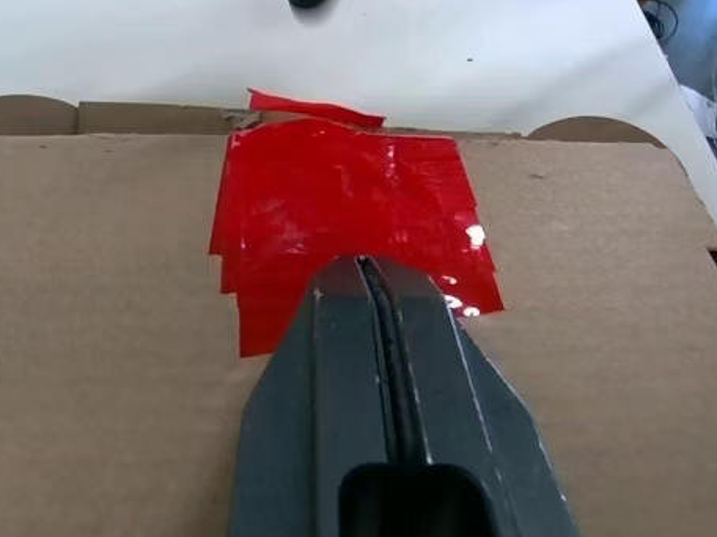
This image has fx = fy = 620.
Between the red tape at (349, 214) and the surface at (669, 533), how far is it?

They're about 2.7 inches apart.

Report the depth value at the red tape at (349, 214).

About 4.4 inches from the camera.

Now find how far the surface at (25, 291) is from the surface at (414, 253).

I get 2.6 inches.

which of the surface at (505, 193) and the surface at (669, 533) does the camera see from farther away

the surface at (505, 193)

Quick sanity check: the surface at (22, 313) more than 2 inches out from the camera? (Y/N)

Y

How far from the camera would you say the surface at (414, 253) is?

Its depth is about 4.3 inches.

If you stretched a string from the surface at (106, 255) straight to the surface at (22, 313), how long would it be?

Estimated: 0.6 inches.

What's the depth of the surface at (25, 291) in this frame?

3.9 inches.

